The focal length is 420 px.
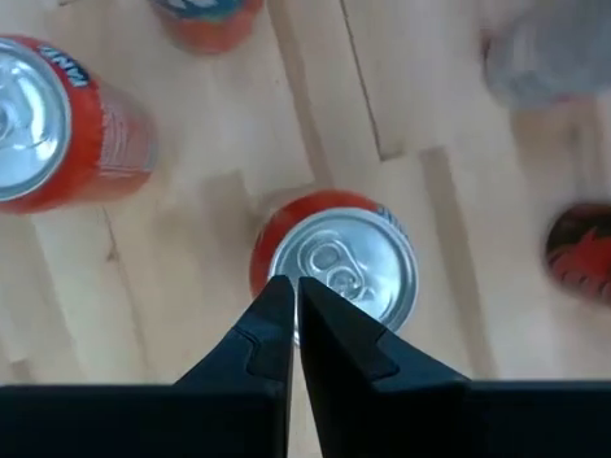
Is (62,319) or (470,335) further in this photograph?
(470,335)

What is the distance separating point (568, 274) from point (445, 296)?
0.07m

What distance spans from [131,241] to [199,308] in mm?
61

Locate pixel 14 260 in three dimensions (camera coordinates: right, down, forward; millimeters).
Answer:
(-184, 20, 248)

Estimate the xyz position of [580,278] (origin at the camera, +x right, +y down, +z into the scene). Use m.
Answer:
(0.161, 0.029, 0.264)

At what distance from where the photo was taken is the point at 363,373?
0.06 m

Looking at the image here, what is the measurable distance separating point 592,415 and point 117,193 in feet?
0.71

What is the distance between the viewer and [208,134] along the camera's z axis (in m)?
0.26

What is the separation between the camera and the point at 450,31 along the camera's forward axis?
0.886 ft

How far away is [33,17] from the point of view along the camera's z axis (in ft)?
0.77

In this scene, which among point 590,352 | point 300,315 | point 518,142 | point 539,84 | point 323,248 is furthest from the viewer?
point 590,352

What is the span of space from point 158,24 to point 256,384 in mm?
251

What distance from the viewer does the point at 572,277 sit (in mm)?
269

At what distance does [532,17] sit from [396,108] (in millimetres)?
82

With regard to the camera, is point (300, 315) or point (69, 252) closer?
point (300, 315)

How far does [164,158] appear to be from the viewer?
25.4 centimetres

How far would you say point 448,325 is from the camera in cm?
29.2

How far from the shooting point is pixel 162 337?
26.7 cm

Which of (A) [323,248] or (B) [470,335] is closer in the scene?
(A) [323,248]

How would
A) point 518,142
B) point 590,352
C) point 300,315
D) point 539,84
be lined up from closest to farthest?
point 300,315
point 539,84
point 518,142
point 590,352

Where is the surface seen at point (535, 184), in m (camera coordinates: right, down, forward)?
(0.149, -0.029, 0.289)

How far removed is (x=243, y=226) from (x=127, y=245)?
2.92 inches

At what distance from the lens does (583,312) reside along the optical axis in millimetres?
304
